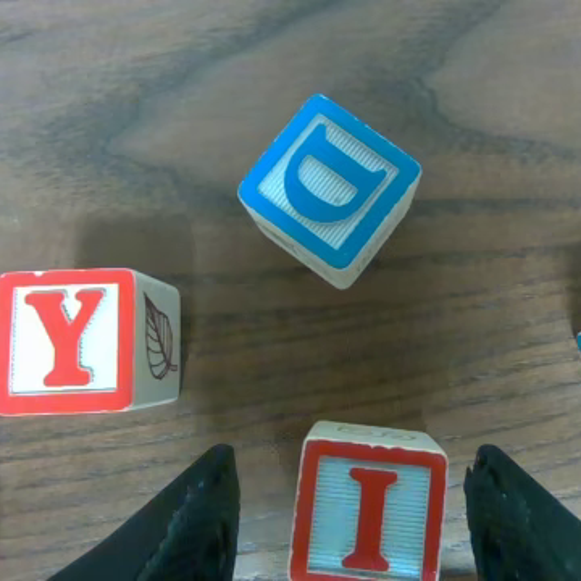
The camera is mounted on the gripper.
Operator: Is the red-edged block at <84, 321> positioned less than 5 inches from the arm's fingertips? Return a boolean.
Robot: True
